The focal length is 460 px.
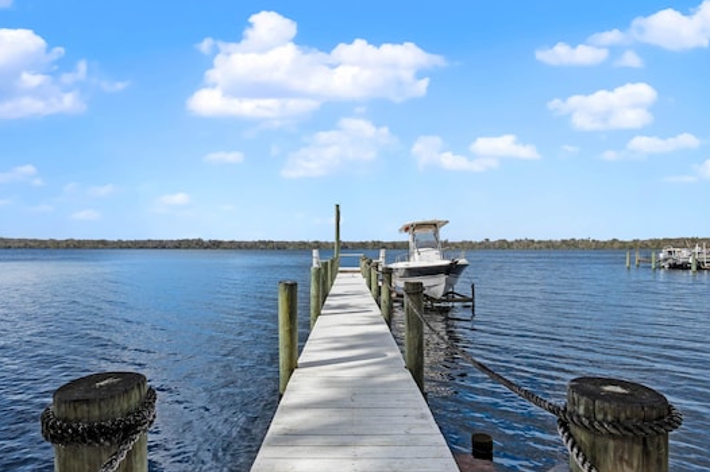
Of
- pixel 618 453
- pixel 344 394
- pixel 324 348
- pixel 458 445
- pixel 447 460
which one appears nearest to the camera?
pixel 618 453

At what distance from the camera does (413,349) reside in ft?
22.6

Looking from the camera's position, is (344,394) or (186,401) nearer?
(344,394)

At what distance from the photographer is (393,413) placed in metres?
5.23

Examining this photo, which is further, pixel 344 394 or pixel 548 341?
pixel 548 341

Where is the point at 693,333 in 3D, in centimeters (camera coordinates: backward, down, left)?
(-1591, 337, -1149)

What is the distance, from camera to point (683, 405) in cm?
904

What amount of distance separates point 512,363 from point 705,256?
152 ft

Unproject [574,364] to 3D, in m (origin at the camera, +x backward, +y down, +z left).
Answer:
(-12.00, 3.37, -5.68)

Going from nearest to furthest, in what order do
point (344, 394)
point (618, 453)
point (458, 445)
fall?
1. point (618, 453)
2. point (344, 394)
3. point (458, 445)

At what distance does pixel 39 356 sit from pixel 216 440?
8.92 meters

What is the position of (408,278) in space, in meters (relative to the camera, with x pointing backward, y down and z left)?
(-20.34, 1.92, -2.34)

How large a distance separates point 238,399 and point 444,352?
20.8 ft

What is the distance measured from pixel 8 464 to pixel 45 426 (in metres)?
6.81

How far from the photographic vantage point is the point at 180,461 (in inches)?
258

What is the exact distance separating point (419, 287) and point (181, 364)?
7.89 metres

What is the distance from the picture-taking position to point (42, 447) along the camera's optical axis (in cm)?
717

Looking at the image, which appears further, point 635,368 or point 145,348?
point 145,348

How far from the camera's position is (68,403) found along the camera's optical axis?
169cm

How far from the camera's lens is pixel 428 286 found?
2065 centimetres

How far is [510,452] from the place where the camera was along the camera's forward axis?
267 inches

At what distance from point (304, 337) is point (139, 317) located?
914cm

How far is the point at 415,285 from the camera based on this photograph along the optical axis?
24.1 feet
